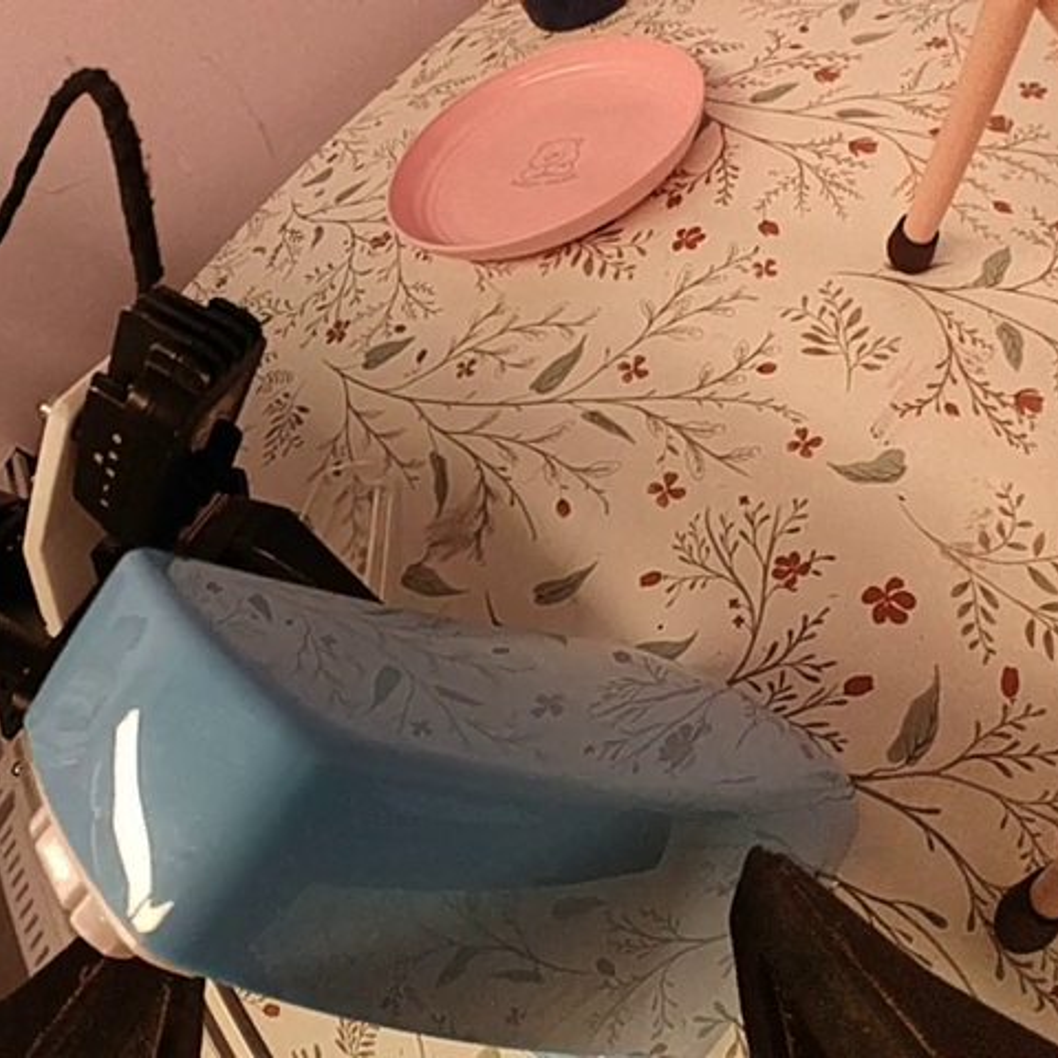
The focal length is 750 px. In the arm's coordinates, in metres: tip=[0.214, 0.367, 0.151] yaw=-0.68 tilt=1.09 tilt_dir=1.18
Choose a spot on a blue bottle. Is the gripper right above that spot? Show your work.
Blue bottle: pixel (415, 772)
Where the gripper would land: (698, 918)
Error right in the picture: about 0.017 m (measured parallel to the ground, though from here the point appears left of the landing spot)
Error up in the picture: about 0.010 m
Picture right, in the arm's axes = (cos(yaw), sin(yaw)) = (cos(-0.68), sin(-0.68)) = (0.778, -0.629)
Picture up, in the arm's axes = (-sin(yaw), cos(yaw)) = (0.629, 0.778)
Move = error right * picture right + error up * picture up = 0.017 * (0.778, -0.629) + 0.010 * (0.629, 0.778) = (0.020, -0.003) m
Target = tip + move = (0.214, 0.367) + (0.020, -0.003) = (0.234, 0.364) m
Length of the move = sqrt(0.020^2 + (-0.003)^2) = 0.02022 m
Lined up (within 0.02 m)? 0.02022 >= 0.02, so no
